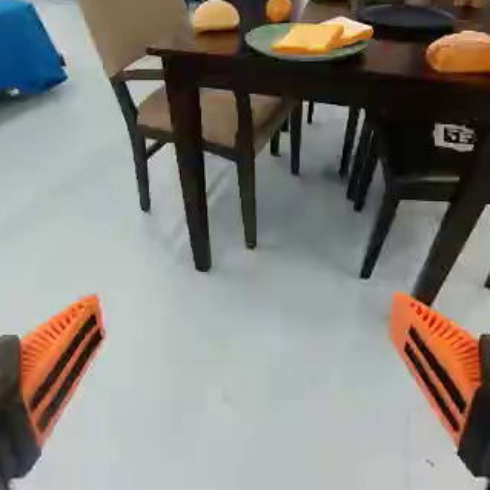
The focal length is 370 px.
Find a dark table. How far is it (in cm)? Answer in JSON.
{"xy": [355, 79], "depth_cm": 66.6}
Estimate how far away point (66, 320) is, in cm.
15.3
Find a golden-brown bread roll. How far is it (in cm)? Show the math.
Position in the image: (467, 52)
Edges: (466, 31), (466, 72)
Size in pixels = 72 - 31 = 41 px
Actual size ~ 7.3 cm
Depth = focal length * actual size / size in pixels = 370 * 7.3 / 41 = 65.9 cm
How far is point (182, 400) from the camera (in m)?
0.915
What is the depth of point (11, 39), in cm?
195.2
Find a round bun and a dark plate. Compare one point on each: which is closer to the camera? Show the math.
Round bun: at (215, 16), depth ~ 80.9 cm
Dark plate: at (406, 20), depth ~ 89.9 cm
Compare the depths: 80.9 < 89.9
Closer to the camera: round bun
